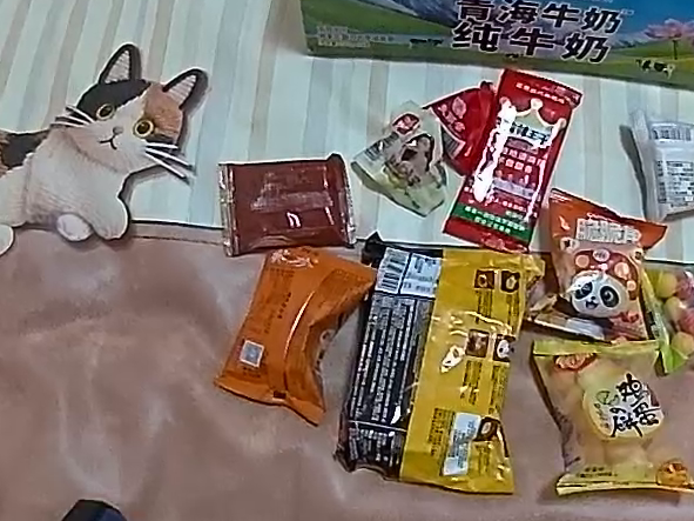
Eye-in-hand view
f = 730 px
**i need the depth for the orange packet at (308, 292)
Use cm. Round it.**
The camera is 45 centimeters from the orange packet at (308, 292).

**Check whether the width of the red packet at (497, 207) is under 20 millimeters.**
no

